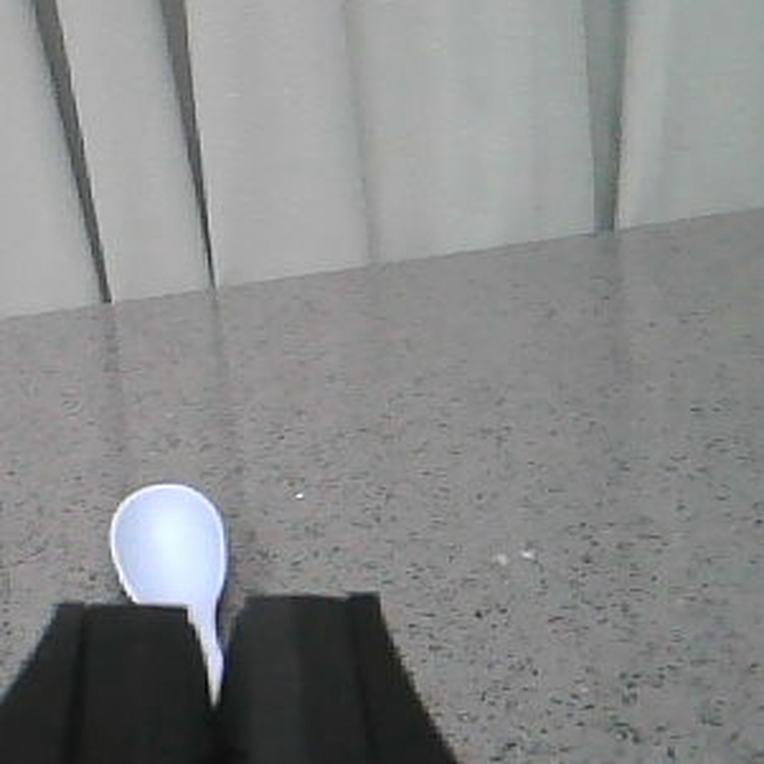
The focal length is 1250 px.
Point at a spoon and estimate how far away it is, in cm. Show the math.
Position in the image: (168, 534)
Endpoints: (128, 592), (219, 592)
Apparent size = 219 - 128 = 91 px
True size ≈ 2.9 cm
Depth = focal length × true size / apparent size = 1250 × 2.9 / 91 = 39.8 cm
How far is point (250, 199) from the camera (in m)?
0.699
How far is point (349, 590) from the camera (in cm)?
39.0
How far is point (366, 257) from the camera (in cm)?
72.3
